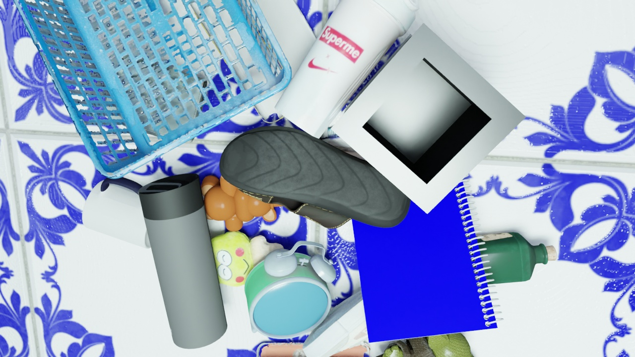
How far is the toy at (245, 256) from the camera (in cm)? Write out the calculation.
Opposite edges: (212, 247), (283, 247)
Real span across the line of sight ≈ 10.9 cm
Apparent span = 283 − 212 = 71 px
Focal length ≈ 460 px
Distance from the camera = focal length × real span / apparent span = 460 × 10.9 / 71 = 70.6 cm
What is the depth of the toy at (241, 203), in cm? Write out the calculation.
Opposite edges: (202, 180), (274, 221)
Real span across the line of sight ≈ 12.3 cm
Apparent span = √((274 − 202)² + (221 − 180)²) = 83 px
Distance from the camera = focal length × real span / apparent span = 460 × 12.3 / 83 = 68.2 cm
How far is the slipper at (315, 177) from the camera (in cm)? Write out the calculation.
Opposite edges: (229, 142), (402, 221)
Real span across the line of sight ≈ 26.5 cm
Apparent span = √((402 − 229)² + (221 − 142)²) = 190 px
Distance from the camera = focal length × real span / apparent span = 460 × 26.5 / 190 = 64.2 cm
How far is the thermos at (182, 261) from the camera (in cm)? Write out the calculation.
Opposite edges: (166, 177), (202, 346)
Real span across the line of sight ≈ 24.9 cm
Apparent span = √((202 − 166)² + (346 − 177)²) = 173 px
Distance from the camera = focal length × real span / apparent span = 460 × 24.9 / 173 = 66.2 cm
